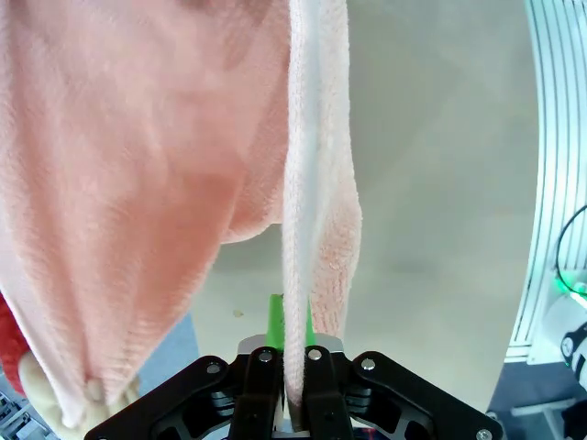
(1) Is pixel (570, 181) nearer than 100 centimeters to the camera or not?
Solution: Yes.
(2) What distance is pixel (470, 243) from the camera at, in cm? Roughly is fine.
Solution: 46 centimeters, roughly.
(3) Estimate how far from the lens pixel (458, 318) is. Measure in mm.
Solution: Approximately 492 millimeters.
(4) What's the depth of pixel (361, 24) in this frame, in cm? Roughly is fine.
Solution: Estimated at 42 centimeters.
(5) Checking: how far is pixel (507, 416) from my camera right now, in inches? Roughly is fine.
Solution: I'd estimate 59 inches.
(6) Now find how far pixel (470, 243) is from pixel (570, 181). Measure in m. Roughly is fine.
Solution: roughly 0.32 meters
